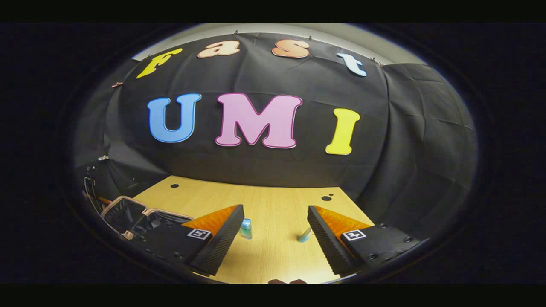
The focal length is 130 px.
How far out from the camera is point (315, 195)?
689 mm

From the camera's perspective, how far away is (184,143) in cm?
56.2

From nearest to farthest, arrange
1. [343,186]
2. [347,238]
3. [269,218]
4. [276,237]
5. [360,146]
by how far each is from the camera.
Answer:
[347,238]
[276,237]
[269,218]
[360,146]
[343,186]

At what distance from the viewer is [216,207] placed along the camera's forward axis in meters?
0.51

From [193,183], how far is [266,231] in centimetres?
55.6

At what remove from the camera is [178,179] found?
69.7 cm

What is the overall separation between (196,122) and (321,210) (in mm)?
646

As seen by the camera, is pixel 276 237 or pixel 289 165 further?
pixel 289 165

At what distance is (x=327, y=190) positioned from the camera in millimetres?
751

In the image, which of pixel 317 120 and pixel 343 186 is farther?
pixel 343 186

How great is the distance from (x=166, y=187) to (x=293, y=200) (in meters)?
0.79

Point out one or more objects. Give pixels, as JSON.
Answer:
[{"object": "opened case", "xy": [128, 211]}]

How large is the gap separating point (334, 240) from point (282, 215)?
49.0cm

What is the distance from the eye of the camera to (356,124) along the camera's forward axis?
557mm

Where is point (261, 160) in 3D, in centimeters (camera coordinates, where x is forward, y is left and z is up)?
(64.0, 6.0, 1.6)

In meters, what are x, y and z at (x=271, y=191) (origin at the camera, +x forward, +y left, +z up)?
(0.705, 0.013, -0.175)

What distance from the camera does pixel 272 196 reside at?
66.0 cm

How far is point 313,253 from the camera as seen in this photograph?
1.003ft
